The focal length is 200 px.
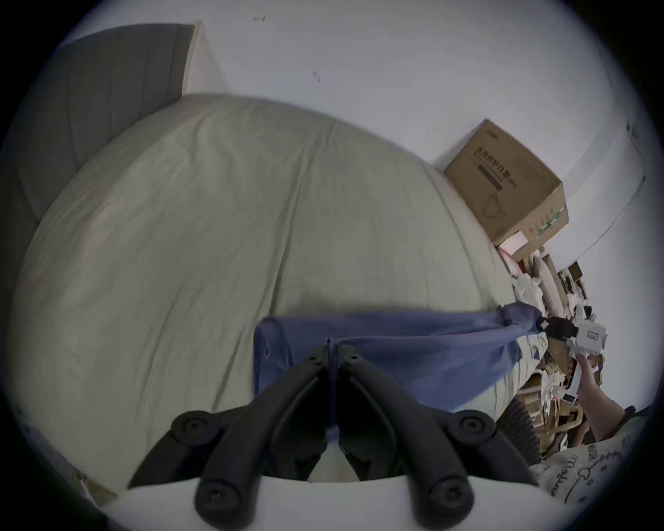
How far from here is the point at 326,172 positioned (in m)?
0.403

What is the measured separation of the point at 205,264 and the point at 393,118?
1.042 meters

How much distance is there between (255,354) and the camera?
0.565 ft

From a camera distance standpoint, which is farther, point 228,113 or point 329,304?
point 228,113

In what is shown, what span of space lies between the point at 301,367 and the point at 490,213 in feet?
3.585

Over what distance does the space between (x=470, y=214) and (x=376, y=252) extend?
788 mm

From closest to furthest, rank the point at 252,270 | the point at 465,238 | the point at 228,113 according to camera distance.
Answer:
the point at 252,270
the point at 228,113
the point at 465,238

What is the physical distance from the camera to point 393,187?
1.650ft

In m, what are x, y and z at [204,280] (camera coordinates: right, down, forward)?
(-0.141, 0.015, 0.187)

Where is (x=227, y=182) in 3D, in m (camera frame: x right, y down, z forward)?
(-0.172, -0.138, 0.275)

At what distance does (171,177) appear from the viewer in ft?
0.770

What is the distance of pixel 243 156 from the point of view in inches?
12.95

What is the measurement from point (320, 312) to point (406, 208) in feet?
1.223

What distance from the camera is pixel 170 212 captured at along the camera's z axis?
207 millimetres

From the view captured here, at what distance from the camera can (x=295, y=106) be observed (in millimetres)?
670

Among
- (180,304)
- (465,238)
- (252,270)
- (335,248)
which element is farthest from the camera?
(465,238)

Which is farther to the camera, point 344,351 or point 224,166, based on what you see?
point 224,166

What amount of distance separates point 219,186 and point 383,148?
70.0 cm

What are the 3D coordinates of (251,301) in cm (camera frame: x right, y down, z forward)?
(-8.7, 3.8, 19.9)

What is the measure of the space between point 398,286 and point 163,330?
31.6 centimetres

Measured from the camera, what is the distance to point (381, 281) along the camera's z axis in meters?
0.290

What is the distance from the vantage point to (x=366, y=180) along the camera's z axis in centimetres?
45.6

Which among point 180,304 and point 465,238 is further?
point 465,238
